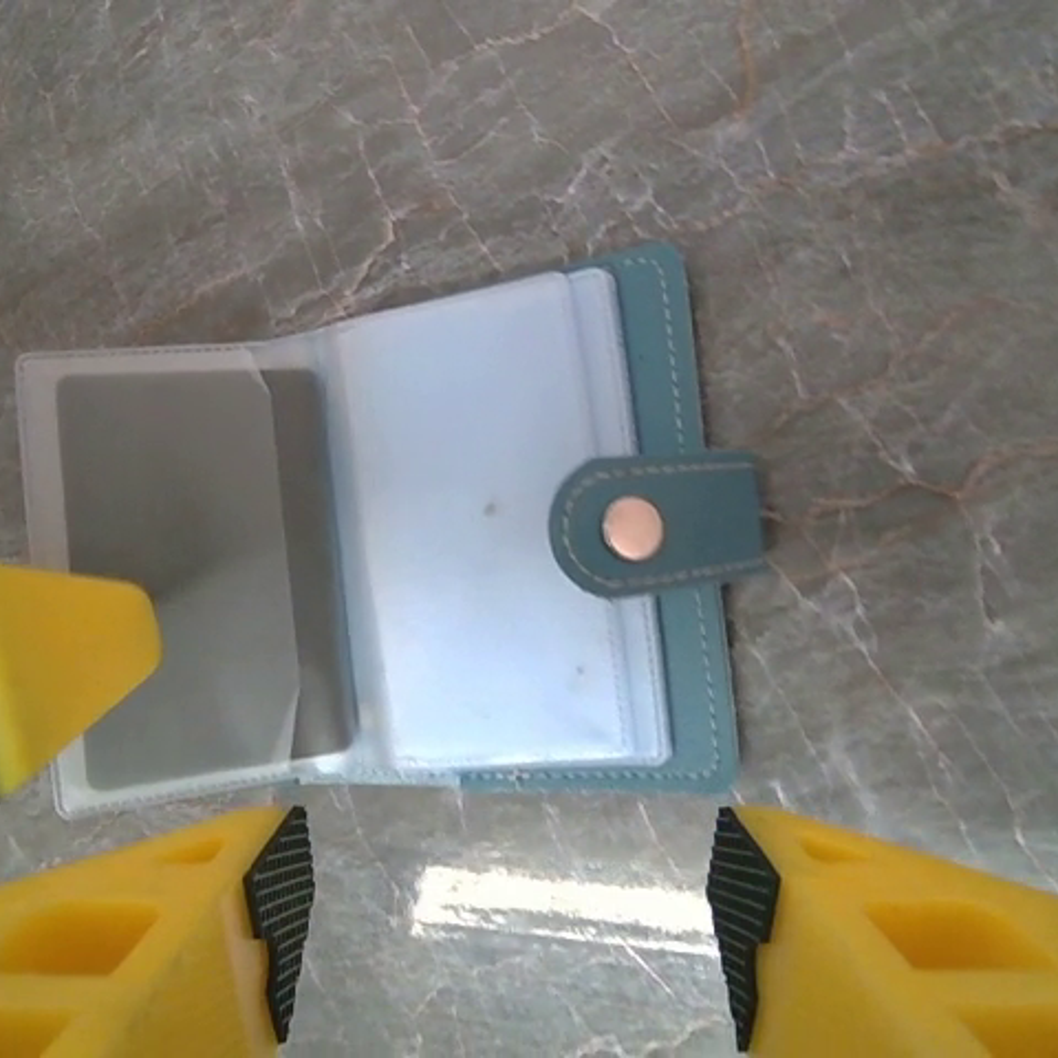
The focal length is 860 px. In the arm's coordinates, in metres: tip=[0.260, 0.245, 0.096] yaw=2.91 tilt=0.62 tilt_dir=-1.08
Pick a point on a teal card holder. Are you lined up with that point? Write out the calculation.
Teal card holder: at (702, 490)
Where the gripper would land if it went straight down: (683, 705)
Error right in the image ≈ 0.005 m
Error up in the image ≈ 0.041 m
Image right, in the arm's axes = (cos(yaw), sin(yaw)) = (cos(2.91), sin(2.91)) = (-0.973, 0.230)
Image up, in the arm's axes = (-sin(yaw), cos(yaw)) = (-0.230, -0.973)
Move = error right × image right + error up × image up = 0.005 × (-0.973, 0.230) + 0.041 × (-0.230, -0.973) = (-0.014, -0.039) m
Goal = tip + move = (0.260, 0.245) + (-0.014, -0.039) = (0.246, 0.206) m
Distance to move = √((-0.014)² + (-0.039)²) = 0.041 m
Lined up (within 0.02 m)? 0.041 ≥ 0.02, so no
